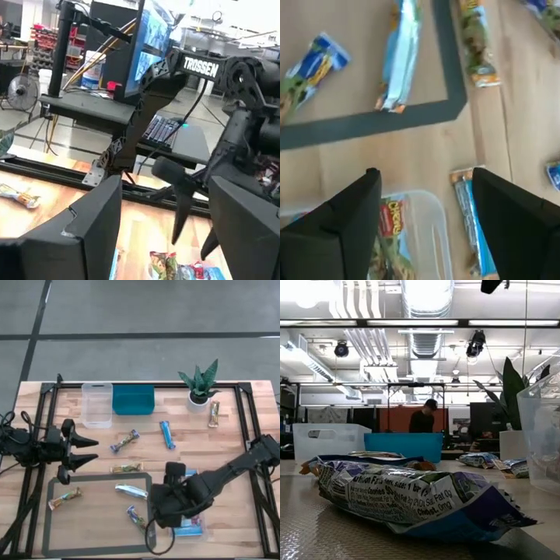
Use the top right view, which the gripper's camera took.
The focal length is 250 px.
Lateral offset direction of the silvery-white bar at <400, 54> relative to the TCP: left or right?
left
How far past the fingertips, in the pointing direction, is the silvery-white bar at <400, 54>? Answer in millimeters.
184 mm
